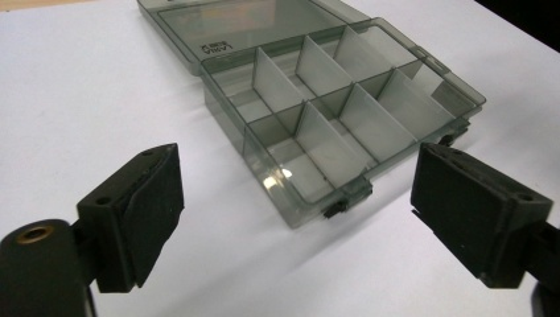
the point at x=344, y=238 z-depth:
191 millimetres
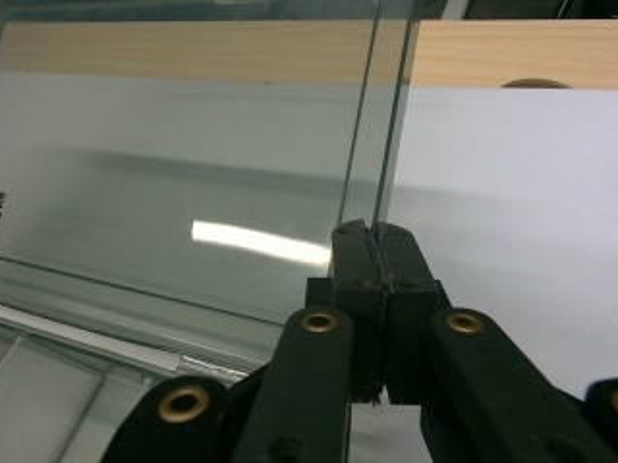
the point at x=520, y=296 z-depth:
143 millimetres
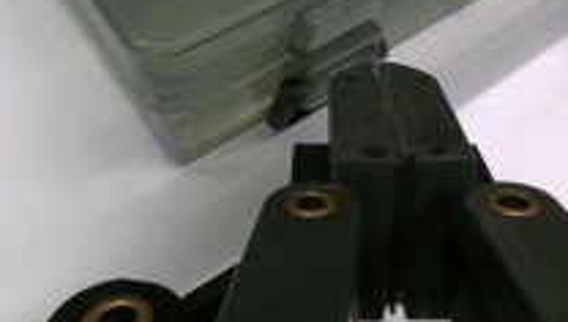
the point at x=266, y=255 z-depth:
67 millimetres
